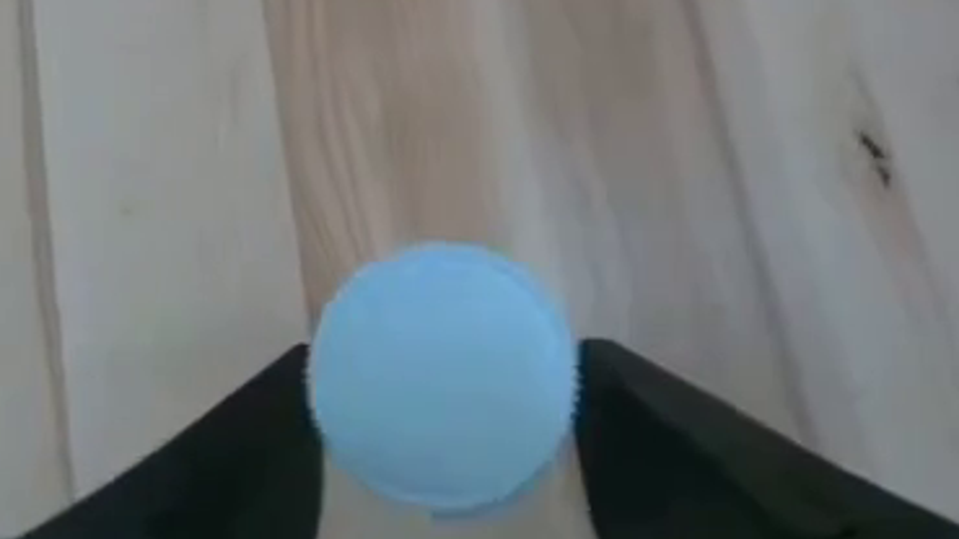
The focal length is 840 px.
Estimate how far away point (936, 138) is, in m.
0.144
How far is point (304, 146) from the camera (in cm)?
15.2
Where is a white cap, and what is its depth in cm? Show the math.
Pixel: (439, 379)
Endpoints: (315, 331), (573, 417)
Apparent span = sqrt((573 - 315)^2 + (417 - 331)^2) = 272 px
Actual span ≈ 2.6 cm
Distance from the camera = focal length * actual span / apparent span = 840 * 2.6 / 272 = 8.0 cm
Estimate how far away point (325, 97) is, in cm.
15.4
